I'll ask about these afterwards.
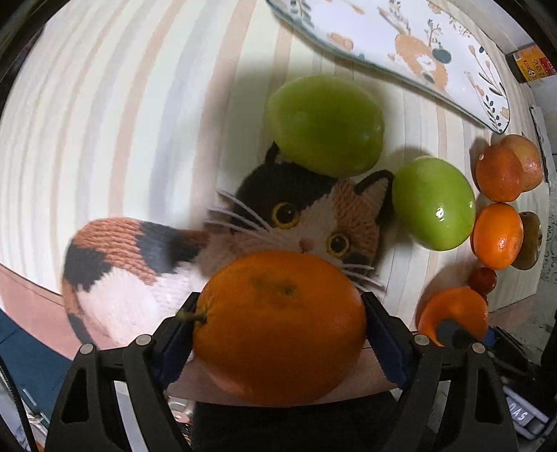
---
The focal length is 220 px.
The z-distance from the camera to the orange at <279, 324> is 6.8 centimetres.
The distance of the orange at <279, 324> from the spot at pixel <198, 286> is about 7.9 centimetres.
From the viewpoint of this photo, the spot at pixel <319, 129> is 8.9 centimetres away.
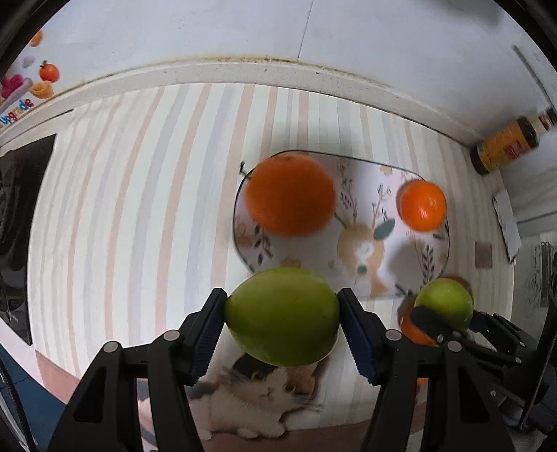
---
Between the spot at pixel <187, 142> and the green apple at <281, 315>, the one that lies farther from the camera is the spot at pixel <187, 142>.
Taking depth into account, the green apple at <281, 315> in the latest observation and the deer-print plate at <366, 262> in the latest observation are 17.6 centimetres apart.
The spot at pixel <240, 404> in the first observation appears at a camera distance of 14.1 centimetres.
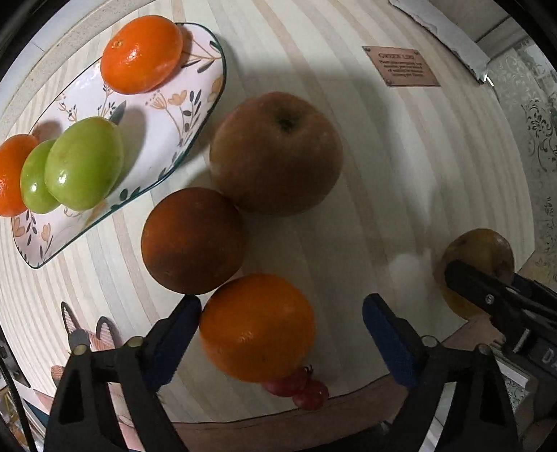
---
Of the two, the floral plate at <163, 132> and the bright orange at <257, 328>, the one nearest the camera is the bright orange.
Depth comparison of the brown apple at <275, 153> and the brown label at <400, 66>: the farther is the brown label.
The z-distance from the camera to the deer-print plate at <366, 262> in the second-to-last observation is 23.5 centimetres.
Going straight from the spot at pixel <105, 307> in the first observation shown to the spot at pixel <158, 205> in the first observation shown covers 9.4 centimetres.
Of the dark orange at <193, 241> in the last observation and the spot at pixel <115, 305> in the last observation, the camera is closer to the dark orange at <193, 241> in the last observation.
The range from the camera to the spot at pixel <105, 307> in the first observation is 12.2 centimetres.
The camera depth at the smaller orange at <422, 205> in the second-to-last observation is 21.1 centimetres.
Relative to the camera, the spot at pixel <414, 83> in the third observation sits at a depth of 13.8 centimetres.
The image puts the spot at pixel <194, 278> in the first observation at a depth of 12.7 centimetres.
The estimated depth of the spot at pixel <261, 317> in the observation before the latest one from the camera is 9.0 centimetres.
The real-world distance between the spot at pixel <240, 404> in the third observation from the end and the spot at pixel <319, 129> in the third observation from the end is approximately 20.7 centimetres.
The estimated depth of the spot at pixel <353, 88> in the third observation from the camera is 13.7 centimetres.
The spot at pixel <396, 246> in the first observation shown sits 13.9 centimetres from the camera.
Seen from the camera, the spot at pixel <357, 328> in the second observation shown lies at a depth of 7.7 centimetres.
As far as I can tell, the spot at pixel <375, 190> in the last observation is 13.8 centimetres from the camera.
